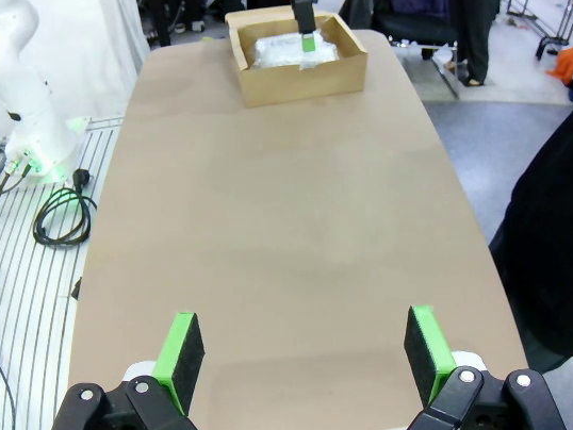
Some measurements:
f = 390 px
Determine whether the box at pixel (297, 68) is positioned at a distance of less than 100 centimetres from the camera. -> Yes
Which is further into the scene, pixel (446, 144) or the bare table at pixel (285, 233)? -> Pixel (446, 144)
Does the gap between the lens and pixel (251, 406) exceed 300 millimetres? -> Yes
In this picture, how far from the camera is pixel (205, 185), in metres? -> 0.608 metres
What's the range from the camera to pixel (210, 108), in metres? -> 0.726 metres
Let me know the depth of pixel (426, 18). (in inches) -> 77.5 inches
